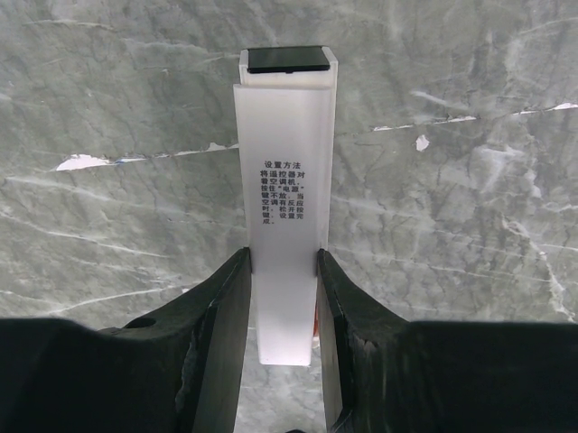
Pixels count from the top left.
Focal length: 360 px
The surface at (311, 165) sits 119 millimeters from the camera.
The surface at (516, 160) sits 153 millimeters from the camera.
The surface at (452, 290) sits 206 millimeters from the camera.
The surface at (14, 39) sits 116 millimeters from the camera.
